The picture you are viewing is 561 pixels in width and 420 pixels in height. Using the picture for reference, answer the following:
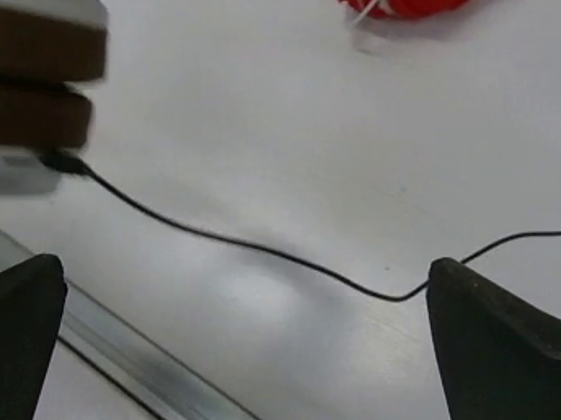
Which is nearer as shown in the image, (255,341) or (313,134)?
(255,341)

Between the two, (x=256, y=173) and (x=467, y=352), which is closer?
(x=467, y=352)

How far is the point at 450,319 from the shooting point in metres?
0.131

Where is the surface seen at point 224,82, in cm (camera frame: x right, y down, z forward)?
(-5.0, -11.3, 56.3)

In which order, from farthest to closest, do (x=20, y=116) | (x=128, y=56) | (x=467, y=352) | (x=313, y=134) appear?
(x=128, y=56), (x=313, y=134), (x=20, y=116), (x=467, y=352)

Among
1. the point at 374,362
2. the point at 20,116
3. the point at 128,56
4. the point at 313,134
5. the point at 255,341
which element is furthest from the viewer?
the point at 128,56

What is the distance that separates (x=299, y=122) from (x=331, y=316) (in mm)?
163

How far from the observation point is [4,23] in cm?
22.0

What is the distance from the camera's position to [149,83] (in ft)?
1.923

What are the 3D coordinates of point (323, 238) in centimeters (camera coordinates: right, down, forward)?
(3.2, 2.1, 48.1)

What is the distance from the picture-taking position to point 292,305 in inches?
18.49

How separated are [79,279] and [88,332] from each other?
0.156 feet

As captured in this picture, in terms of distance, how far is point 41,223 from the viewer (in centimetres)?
56.2

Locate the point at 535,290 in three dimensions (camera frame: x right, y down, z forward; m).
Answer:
(0.168, 0.053, 0.426)

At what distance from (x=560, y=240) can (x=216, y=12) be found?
36.2cm

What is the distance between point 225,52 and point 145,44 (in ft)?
0.284

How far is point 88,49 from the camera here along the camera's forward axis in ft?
0.800

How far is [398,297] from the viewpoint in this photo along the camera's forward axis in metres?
0.450

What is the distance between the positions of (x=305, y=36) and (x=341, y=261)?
209 millimetres

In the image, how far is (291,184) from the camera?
0.506 metres

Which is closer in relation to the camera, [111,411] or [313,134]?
[111,411]

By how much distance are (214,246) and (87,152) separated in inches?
6.48

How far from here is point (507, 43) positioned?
1.638 ft
